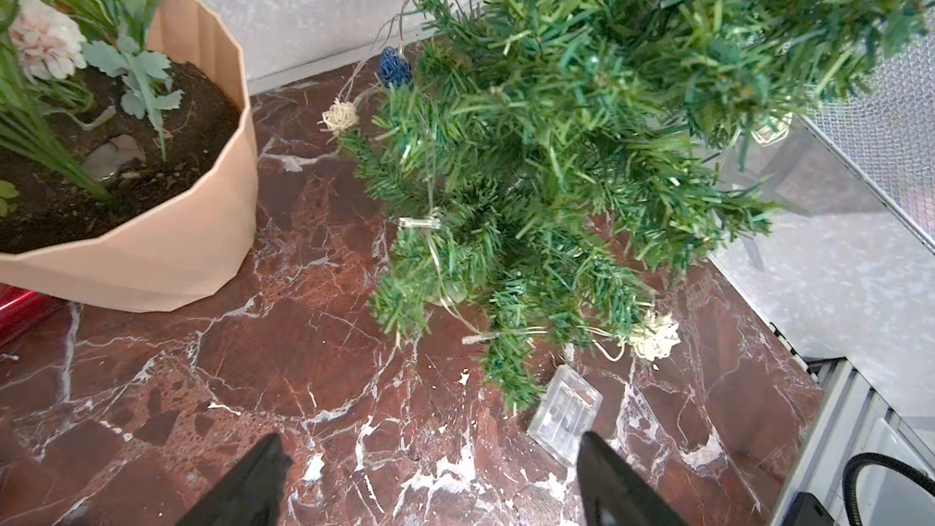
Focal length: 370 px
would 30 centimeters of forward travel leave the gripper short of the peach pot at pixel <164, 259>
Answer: No
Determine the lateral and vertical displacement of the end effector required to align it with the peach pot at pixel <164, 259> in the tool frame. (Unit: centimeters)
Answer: 16.5 centimeters to the left and 2.6 centimeters down
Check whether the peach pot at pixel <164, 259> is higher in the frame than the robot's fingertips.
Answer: Yes
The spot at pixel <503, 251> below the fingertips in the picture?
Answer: No
